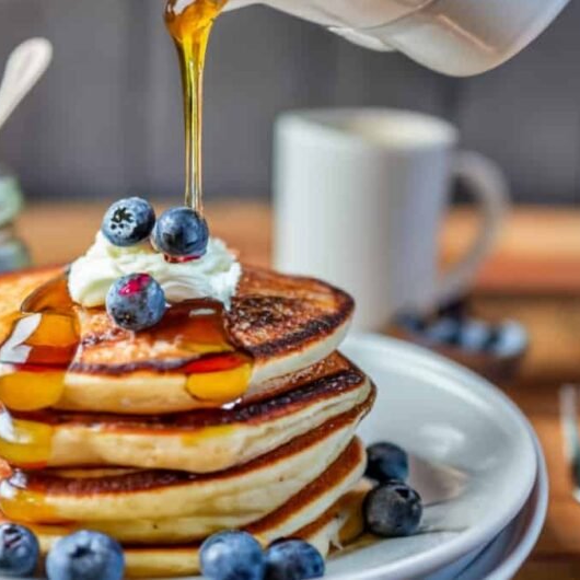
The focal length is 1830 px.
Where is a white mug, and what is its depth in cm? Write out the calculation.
Pixel: (377, 207)
Edges: (276, 148), (479, 264)
Span in pixels = √((479 - 276)² + (264 - 148)²) = 234 px
Real span ≈ 9.9 cm
Depth = focal length · real span / span in pixels = 1830 · 9.9 / 234 = 77.4 cm
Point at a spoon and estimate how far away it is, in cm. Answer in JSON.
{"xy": [0, 111], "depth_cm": 68.1}
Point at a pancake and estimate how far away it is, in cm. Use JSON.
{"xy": [145, 488], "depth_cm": 52.0}
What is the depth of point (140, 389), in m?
0.519
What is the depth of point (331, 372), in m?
0.557
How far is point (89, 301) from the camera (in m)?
0.554
